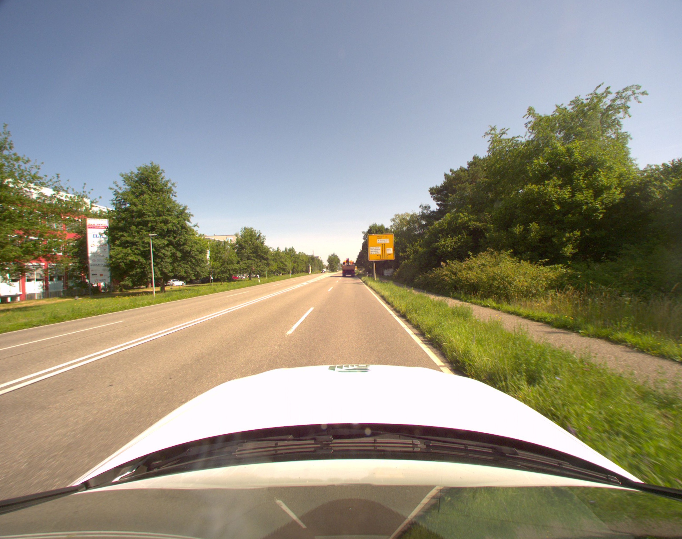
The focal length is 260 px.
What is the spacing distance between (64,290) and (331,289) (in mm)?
42303

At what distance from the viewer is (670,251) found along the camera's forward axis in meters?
10.1

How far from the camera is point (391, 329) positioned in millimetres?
6379

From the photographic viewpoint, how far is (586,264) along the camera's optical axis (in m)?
13.4

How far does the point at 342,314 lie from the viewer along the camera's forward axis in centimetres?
857

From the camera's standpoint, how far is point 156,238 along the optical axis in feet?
85.9

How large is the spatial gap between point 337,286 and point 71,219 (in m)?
19.6

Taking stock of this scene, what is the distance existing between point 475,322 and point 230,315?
7553 mm

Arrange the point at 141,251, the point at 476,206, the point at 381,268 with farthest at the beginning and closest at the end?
the point at 381,268
the point at 141,251
the point at 476,206

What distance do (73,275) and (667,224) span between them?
53.3 metres

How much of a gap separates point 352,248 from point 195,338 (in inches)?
1056

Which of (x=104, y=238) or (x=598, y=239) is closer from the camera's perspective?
(x=598, y=239)

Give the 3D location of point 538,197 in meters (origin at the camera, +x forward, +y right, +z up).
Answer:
(15.00, 11.32, 4.07)

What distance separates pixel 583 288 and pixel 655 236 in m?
4.60

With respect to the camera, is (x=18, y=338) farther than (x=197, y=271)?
No

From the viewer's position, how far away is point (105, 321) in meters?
9.34

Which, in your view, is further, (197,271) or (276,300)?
(197,271)

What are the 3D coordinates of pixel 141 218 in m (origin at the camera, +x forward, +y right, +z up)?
(25.11, -20.12, 4.82)

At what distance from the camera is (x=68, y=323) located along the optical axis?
30.9ft

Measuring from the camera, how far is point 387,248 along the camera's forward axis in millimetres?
31716

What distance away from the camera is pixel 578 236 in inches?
539

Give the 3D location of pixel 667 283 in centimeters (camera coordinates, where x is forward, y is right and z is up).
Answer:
(865, 1091, -50)

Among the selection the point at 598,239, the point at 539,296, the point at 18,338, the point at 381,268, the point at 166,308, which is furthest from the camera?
the point at 381,268
